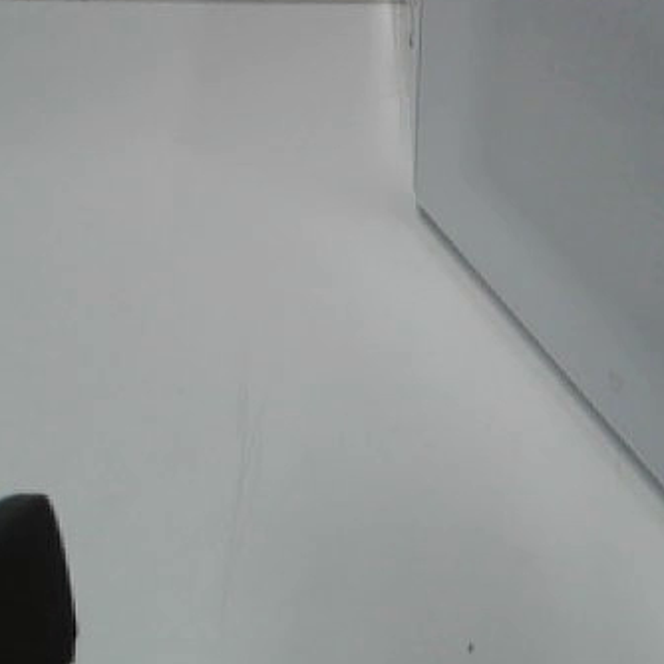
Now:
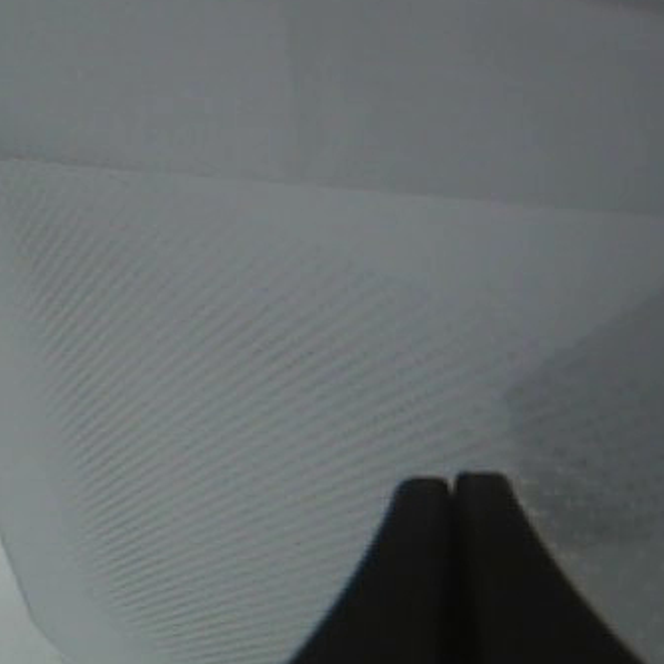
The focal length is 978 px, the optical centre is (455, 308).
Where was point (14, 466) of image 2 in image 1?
[445, 73]
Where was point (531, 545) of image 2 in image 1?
on the gripper
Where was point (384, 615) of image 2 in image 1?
on the gripper
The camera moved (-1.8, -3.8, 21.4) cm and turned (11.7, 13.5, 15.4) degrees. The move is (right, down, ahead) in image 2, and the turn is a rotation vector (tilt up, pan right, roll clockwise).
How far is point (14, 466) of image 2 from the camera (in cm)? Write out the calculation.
Match in image 1: (445, 73)
Lens distortion: small
Without the rotation = (445, 73) rotated by (-11.7, -13.5, -15.4) degrees = (178, 313)
Disparity in x = 178 − 14 = 164 px
Pixels from centre = 178 − 455 = -277 px
Depth = (focal length × move right − pixels from centre × move ahead) / disparity = (978 × (-1.8) − (-277) × 21.4) / 164 = (-1760.4 − (-5927.8)) / 164 = 4167.4 / 164 = 25.4 cm
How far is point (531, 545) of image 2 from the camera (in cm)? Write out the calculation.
Match in image 1: it moves with the camera, so can't triangulate
Depth by eye ≈ 9.9 cm
